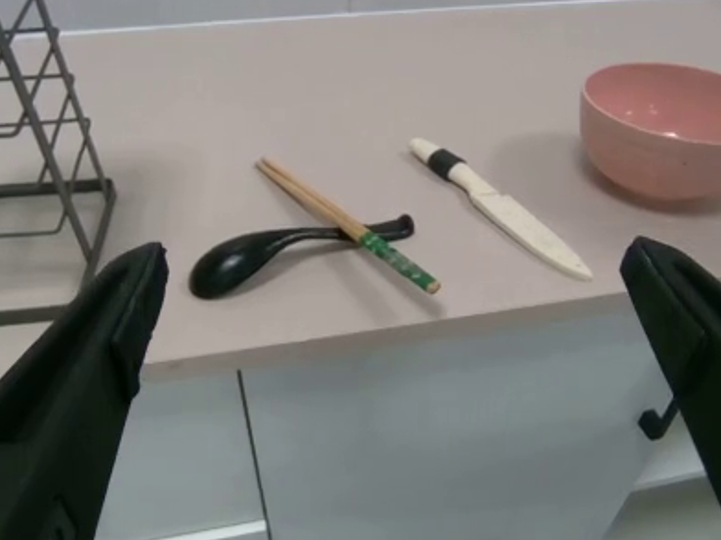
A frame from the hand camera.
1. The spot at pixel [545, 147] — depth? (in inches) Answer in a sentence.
Its depth is about 21.5 in.
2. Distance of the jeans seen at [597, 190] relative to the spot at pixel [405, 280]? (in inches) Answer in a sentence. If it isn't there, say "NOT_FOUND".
NOT_FOUND
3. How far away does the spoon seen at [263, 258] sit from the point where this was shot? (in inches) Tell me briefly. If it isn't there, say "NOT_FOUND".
Depth: 15.3 in.
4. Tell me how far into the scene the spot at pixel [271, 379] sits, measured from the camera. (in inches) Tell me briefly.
Close to 15.0 in.
